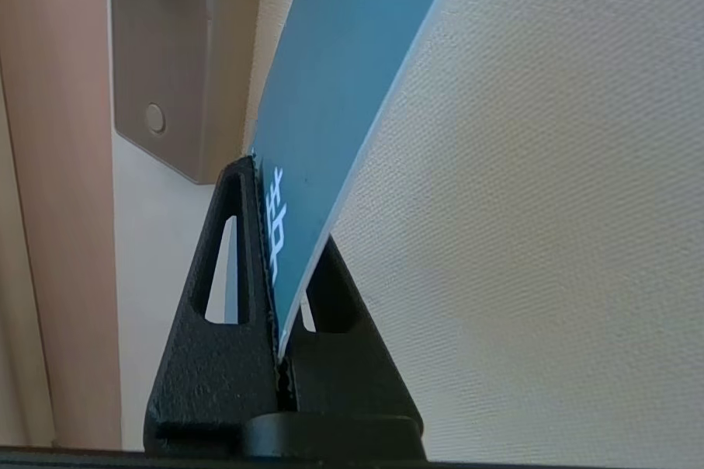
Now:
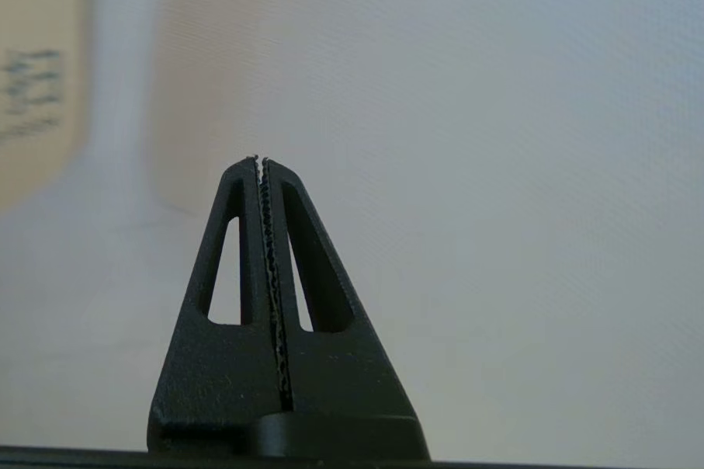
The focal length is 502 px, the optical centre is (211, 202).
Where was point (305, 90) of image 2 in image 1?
[597, 141]
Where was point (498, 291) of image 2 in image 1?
out of view
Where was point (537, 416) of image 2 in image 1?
out of view
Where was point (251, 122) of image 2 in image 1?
[486, 182]
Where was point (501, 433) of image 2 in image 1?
out of view
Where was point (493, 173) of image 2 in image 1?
out of view
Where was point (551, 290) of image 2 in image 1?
out of view
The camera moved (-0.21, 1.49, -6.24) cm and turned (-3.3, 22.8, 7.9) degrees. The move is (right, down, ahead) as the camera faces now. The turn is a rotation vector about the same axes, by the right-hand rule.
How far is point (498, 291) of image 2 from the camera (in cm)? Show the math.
Match in image 1: out of view, so can't triangulate
Estimated depth ≈ 20.7 cm
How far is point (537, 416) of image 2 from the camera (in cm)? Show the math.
Match in image 1: out of view, so can't triangulate
Estimated depth ≈ 22.1 cm
